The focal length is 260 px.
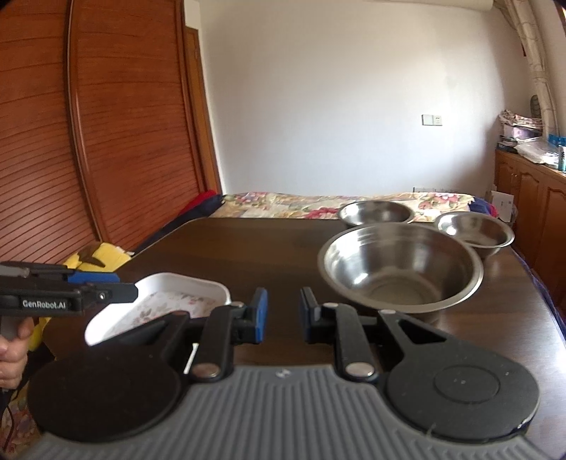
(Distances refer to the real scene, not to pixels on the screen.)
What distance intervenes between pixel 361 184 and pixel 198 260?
6.324ft

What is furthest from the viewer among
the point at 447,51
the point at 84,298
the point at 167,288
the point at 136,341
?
the point at 447,51

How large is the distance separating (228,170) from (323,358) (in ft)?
8.081

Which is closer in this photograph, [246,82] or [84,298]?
[84,298]

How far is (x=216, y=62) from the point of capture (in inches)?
79.89

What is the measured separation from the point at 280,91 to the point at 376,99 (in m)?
0.805

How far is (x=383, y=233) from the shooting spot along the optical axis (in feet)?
1.036

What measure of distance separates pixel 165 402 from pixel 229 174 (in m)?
2.596

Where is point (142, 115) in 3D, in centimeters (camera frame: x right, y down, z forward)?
(-66.3, -54.2, 97.6)

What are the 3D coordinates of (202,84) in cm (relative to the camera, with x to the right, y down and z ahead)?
(-80.3, -141.1, 209.2)

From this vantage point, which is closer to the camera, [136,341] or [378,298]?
[136,341]

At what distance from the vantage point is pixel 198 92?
2071 millimetres

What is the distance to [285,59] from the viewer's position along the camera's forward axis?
185.7cm

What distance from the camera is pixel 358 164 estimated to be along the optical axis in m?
2.066

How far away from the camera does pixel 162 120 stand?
1.106m

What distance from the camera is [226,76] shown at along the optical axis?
2071mm

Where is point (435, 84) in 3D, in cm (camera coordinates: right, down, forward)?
(116.3, -116.6, 155.6)

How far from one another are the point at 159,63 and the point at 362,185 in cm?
177.3

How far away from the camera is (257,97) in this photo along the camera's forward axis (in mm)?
2078

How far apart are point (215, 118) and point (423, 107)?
186.7 cm

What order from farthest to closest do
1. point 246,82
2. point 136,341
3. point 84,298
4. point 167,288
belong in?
point 246,82 → point 167,288 → point 84,298 → point 136,341

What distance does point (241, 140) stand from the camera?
90.87 inches

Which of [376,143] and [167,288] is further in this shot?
[376,143]
